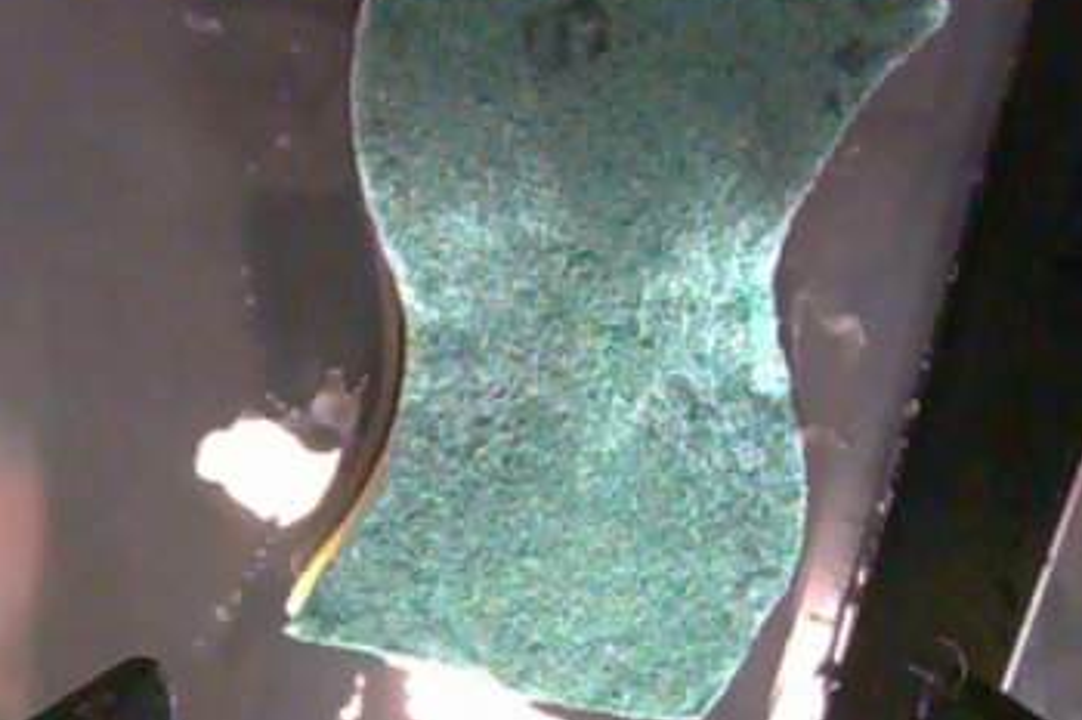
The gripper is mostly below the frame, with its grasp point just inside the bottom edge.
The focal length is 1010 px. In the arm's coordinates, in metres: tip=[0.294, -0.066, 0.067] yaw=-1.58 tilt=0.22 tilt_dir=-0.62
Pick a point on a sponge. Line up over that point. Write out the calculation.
Sponge: pixel (582, 270)
Where the gripper would land: (492, 497)
Error right in the image ≈ 0.013 m
Error up in the image ≈ 0.033 m
Image right, in the arm's axes = (cos(yaw), sin(yaw)) = (cos(-1.58), sin(-1.58)) = (-0.009, -1.000)
Image up, in the arm's axes = (-sin(yaw), cos(yaw)) = (1.000, -0.009)
Move = error right × image right + error up × image up = 0.013 × (-0.009, -1.000) + 0.033 × (1.000, -0.009) = (0.033, -0.013) m
New position = tip + move = (0.294, -0.066) + (0.033, -0.013) = (0.327, -0.079) m
Distance to move = √(0.033² + (-0.013)²) = 0.035 m
Lined up already (within 0.02 m)? 0.035 ≥ 0.02, so no
